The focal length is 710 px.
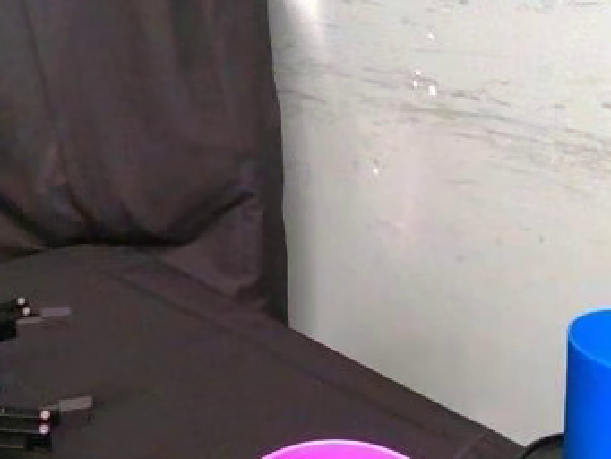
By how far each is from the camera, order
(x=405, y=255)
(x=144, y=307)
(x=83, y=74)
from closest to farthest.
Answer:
1. (x=144, y=307)
2. (x=83, y=74)
3. (x=405, y=255)

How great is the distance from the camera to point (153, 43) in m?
0.775

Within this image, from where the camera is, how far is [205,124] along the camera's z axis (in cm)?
81.9

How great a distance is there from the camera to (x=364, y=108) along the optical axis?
923mm

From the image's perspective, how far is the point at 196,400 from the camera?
0.563m

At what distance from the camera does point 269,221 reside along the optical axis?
0.905m

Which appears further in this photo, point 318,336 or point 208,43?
point 318,336

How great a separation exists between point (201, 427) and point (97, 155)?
0.398 m

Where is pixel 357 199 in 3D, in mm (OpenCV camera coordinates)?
(70, -38, 971)

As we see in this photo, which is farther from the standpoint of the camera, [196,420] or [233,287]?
[233,287]

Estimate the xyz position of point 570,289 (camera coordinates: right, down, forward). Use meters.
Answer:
(0.280, 0.065, 0.753)

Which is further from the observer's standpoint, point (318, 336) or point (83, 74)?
point (318, 336)

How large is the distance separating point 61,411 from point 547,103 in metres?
0.557

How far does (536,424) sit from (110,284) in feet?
1.719

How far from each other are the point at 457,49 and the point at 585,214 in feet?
0.741

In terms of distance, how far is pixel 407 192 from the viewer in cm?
89.9

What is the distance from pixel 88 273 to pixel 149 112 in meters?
0.196

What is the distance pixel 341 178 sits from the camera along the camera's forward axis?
98.7 centimetres

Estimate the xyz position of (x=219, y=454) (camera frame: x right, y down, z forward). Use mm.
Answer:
(-63, 164, 498)

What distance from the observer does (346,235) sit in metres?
1.008

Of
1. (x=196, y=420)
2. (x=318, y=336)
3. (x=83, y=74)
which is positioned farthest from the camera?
(x=318, y=336)

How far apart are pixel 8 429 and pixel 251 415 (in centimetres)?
21.3

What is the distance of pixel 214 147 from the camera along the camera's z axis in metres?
0.829
